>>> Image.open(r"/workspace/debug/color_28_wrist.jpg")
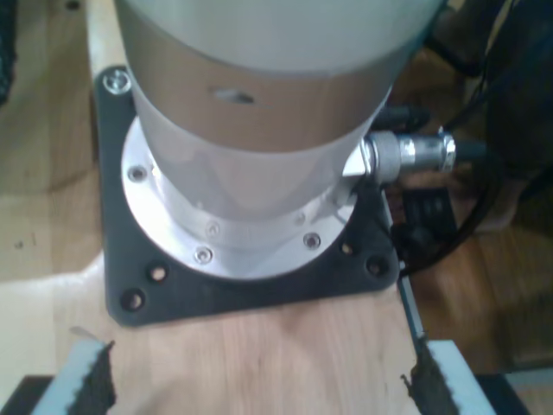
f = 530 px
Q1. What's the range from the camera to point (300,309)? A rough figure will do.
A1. Close to 27 centimetres.

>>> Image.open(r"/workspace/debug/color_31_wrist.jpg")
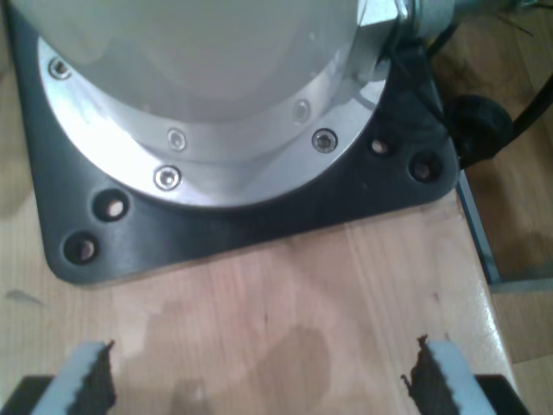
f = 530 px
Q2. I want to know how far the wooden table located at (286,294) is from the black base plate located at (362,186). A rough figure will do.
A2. approx 5 centimetres

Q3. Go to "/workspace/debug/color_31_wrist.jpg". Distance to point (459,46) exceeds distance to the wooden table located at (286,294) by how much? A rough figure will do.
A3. 85 centimetres behind.

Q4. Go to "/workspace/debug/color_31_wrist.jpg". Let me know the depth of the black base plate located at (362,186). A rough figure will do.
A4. 19 centimetres.

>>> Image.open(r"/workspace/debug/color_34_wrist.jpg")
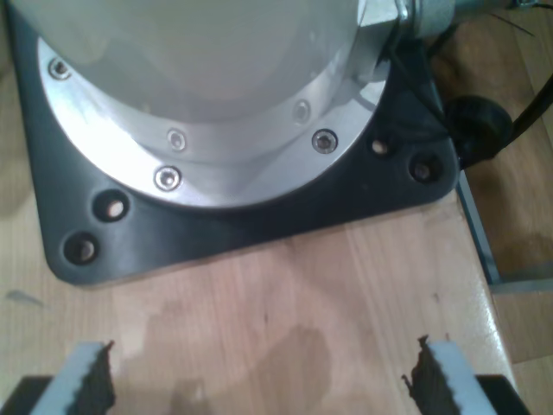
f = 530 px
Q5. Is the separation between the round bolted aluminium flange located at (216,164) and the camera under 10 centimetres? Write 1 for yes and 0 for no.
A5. 0

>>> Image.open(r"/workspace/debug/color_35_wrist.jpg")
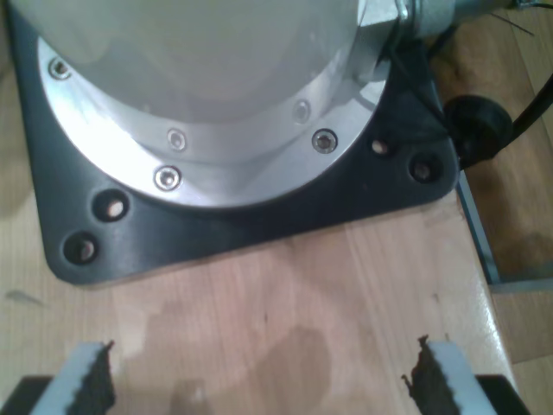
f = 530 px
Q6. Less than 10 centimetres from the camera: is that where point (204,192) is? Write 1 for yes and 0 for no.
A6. 0

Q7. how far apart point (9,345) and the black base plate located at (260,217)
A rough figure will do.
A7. Around 10 centimetres.

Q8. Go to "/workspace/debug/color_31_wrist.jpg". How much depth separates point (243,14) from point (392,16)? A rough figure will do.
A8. Point (392,16) is farther by 5 centimetres.

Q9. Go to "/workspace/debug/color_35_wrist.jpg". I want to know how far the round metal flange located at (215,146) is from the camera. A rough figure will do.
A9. I'd estimate 17 centimetres.

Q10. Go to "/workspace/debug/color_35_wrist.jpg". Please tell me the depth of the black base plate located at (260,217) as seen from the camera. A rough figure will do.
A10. Somewhere near 19 centimetres.

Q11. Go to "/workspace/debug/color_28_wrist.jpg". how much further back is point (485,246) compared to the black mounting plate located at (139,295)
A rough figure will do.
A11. 89 centimetres.

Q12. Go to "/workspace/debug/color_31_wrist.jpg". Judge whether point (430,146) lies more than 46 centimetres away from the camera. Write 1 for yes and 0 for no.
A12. 0

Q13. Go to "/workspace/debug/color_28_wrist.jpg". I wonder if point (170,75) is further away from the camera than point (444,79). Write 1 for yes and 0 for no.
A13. 0

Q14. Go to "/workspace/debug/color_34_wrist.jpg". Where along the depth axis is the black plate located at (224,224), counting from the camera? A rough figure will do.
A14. 19 centimetres or so.

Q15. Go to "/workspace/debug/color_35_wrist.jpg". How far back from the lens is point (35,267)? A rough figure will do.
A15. Roughly 19 centimetres from the viewpoint.

